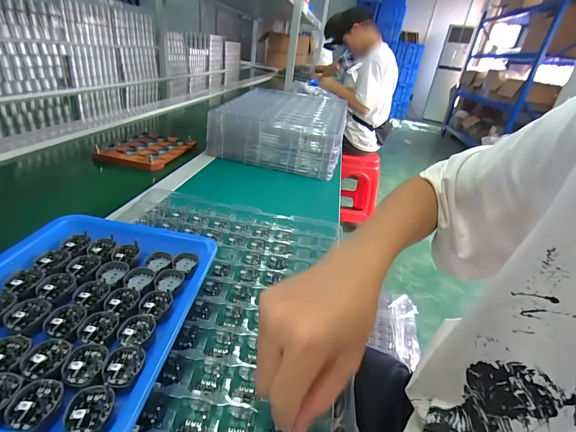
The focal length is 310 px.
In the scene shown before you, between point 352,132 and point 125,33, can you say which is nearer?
point 125,33

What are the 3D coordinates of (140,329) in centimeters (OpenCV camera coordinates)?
(-11.8, 9.1, 25.1)

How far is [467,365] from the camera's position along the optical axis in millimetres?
288

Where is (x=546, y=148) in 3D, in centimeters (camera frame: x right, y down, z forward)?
(20.0, -5.2, 23.0)

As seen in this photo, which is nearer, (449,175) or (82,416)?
(82,416)

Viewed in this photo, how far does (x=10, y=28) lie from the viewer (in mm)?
889

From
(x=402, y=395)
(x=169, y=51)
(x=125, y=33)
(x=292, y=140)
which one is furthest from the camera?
(x=169, y=51)

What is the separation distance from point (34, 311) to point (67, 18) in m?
1.264

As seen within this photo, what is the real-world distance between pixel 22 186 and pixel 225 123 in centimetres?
79.8

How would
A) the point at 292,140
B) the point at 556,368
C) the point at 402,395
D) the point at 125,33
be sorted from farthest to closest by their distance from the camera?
the point at 125,33 > the point at 292,140 > the point at 402,395 > the point at 556,368

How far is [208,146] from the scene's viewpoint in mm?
716

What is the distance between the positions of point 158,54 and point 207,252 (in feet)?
5.526

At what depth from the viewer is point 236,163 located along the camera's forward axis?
27.65 inches

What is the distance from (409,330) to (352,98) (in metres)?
1.210

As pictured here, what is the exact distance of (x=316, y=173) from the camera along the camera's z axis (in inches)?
27.03

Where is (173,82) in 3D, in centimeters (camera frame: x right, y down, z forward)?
(-65.1, -76.0, 174.1)

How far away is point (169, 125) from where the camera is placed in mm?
1150

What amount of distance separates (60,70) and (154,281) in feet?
3.926

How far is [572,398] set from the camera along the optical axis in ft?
0.687

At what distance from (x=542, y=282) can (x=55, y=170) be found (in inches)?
49.72

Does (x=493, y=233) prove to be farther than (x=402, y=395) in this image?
No

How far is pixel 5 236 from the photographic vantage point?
103.4 centimetres

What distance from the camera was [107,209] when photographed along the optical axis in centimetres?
117.4
